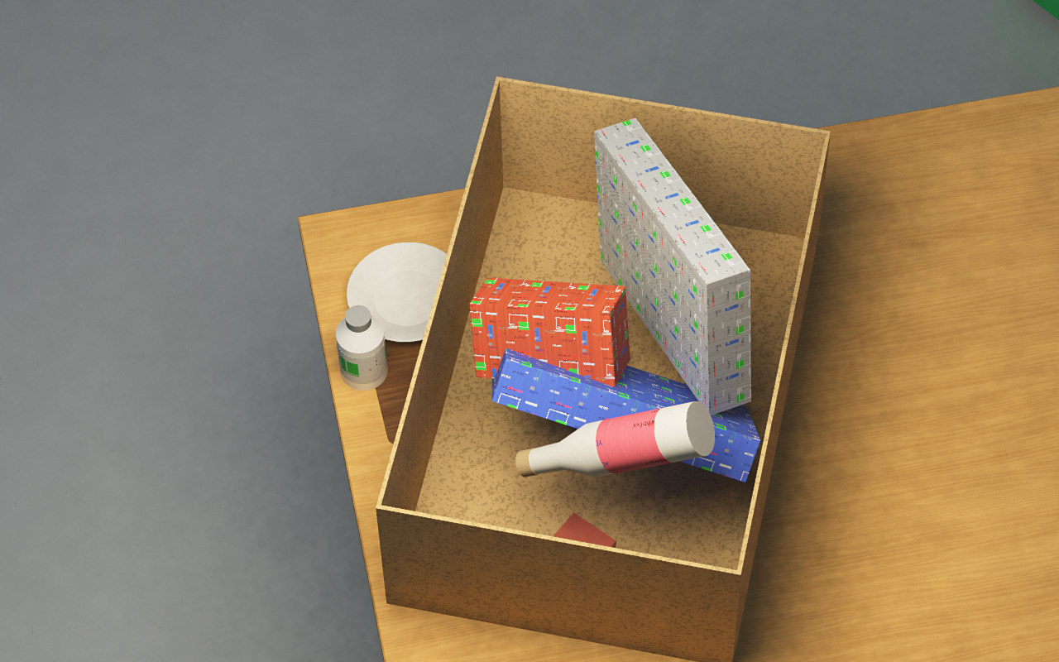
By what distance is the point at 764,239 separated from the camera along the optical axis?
373.3 centimetres

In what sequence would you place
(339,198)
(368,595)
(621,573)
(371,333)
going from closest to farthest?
(621,573) → (371,333) → (368,595) → (339,198)

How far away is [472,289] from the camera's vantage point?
3677mm

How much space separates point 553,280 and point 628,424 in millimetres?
452

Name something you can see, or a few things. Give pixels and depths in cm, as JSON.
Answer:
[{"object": "box", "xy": [674, 266], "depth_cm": 335.5}]

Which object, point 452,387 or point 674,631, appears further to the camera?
point 452,387

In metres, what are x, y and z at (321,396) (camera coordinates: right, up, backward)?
(-0.308, -0.097, -4.503)

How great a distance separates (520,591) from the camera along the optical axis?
3.37 m

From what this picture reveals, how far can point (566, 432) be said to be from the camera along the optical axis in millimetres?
3587

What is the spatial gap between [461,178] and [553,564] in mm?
1500

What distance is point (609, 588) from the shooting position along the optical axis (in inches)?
130.86

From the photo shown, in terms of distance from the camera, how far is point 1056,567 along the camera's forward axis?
11.428 feet

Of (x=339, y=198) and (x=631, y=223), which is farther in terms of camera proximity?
(x=339, y=198)

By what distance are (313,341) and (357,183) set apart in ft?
0.97

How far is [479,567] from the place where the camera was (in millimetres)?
3347

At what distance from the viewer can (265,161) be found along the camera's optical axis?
4739mm

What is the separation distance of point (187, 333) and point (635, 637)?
4.475 feet

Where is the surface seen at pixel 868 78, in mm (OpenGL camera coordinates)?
(536, 400, -4812)
